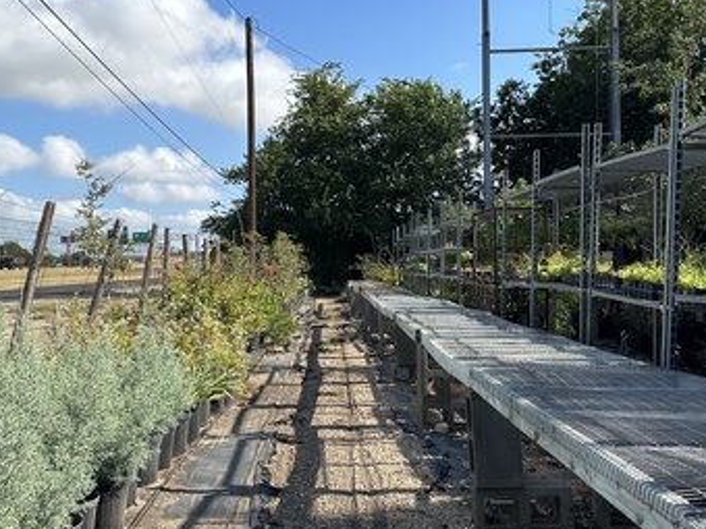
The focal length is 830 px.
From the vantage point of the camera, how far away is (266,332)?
14.0 metres

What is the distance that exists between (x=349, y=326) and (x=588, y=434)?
55.2ft

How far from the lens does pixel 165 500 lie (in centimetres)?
557

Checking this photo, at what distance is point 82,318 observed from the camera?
7.46m

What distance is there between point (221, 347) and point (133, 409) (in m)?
3.51

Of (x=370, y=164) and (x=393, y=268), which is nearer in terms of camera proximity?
(x=393, y=268)

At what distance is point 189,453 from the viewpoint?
22.6ft

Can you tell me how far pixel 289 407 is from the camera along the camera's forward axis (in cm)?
915

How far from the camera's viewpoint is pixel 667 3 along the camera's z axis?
90.7 ft

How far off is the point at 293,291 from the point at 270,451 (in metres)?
13.3

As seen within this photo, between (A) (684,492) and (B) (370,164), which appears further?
(B) (370,164)

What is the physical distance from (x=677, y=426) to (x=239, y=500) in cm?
317

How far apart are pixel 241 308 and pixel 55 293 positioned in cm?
2063

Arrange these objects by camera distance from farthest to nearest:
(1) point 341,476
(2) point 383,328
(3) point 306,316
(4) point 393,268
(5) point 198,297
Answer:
1. (4) point 393,268
2. (3) point 306,316
3. (2) point 383,328
4. (5) point 198,297
5. (1) point 341,476

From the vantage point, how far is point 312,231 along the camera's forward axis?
3285cm

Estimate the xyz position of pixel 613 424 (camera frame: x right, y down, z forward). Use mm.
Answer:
(988, 609, 3282)

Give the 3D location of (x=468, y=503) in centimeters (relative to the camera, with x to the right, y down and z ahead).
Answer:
(74, 156, 557)

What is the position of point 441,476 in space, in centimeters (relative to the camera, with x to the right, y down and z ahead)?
(64, 156, 625)

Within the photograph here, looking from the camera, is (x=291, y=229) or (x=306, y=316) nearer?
(x=306, y=316)

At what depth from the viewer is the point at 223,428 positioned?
26.0 ft

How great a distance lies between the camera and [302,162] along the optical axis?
32.9m

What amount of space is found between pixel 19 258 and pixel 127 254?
5592 millimetres

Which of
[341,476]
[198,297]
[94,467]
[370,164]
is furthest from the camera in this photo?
[370,164]
